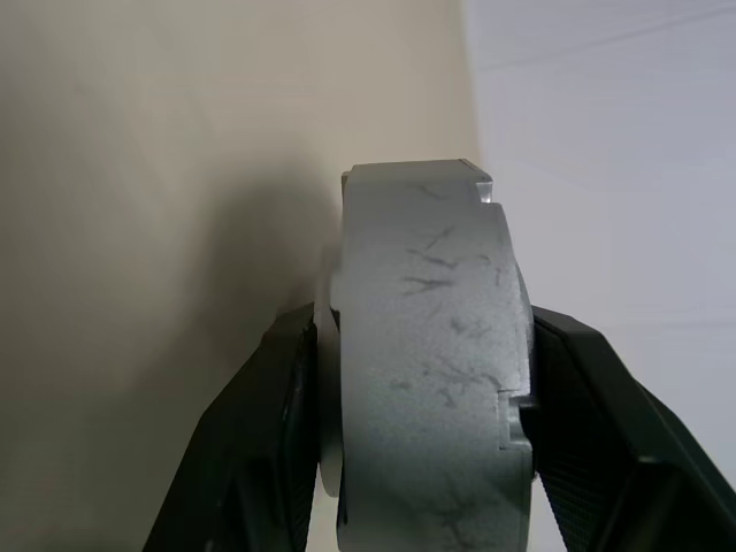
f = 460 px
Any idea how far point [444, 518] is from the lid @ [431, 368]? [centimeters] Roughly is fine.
Around 2 cm, point to point.

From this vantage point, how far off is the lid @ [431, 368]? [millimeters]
66 mm or so.

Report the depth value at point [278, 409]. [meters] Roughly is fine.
0.06 m from the camera.

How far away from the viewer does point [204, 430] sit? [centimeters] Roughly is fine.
It's about 6 cm away.

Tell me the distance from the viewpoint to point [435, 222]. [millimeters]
Point [435, 222] sits about 78 mm away.

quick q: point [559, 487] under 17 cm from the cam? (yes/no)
yes

